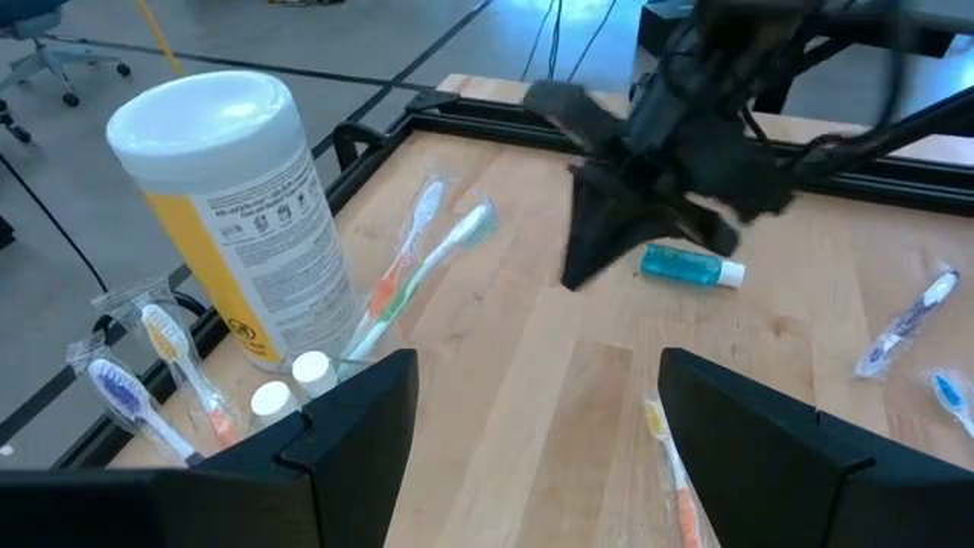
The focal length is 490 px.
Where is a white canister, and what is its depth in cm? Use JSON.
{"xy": [207, 142], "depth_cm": 26.8}
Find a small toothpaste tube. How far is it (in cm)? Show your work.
Pixel: (681, 265)
Endpoints: (642, 257), (743, 277)
Apparent size = sqrt((743 - 642)**2 + (277 - 257)**2) = 103 px
Real size ~ 9.1 cm
Distance from the camera = focal length * real size / apparent size = 490 * 9.1 / 103 = 43.3 cm
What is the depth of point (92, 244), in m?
1.865
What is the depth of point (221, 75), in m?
0.322
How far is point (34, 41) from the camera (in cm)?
289.4
